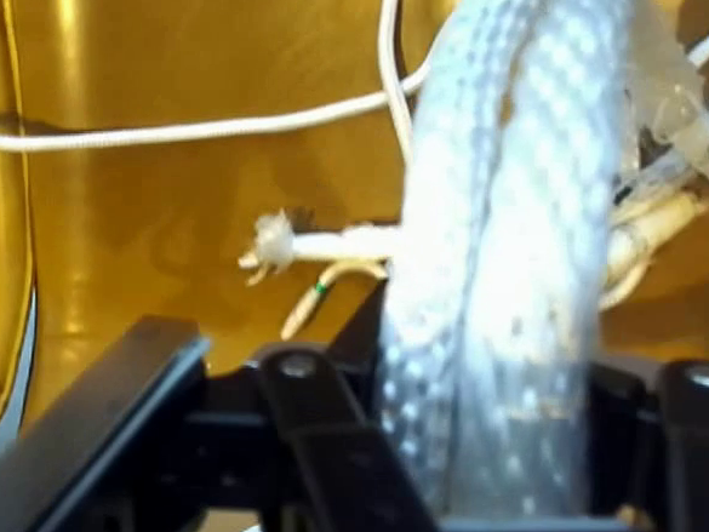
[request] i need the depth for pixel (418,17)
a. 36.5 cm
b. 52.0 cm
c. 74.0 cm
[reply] a
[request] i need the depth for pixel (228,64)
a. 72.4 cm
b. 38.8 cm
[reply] b
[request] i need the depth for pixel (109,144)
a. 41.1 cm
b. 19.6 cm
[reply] a
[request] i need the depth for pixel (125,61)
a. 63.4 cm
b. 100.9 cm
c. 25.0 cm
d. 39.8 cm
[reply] d
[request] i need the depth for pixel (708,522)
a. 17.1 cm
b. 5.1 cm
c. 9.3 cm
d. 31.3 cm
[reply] c
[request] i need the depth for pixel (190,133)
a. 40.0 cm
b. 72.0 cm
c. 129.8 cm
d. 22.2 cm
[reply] a
